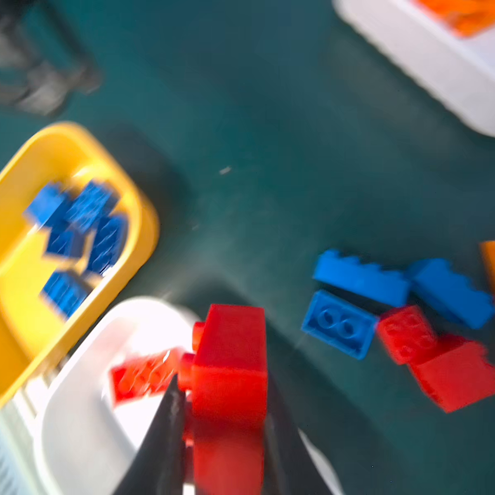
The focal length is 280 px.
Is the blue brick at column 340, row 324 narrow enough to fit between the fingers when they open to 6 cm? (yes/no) Yes.
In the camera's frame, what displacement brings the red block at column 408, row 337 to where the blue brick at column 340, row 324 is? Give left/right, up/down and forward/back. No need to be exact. 5 cm left, then 1 cm up, then 1 cm forward.
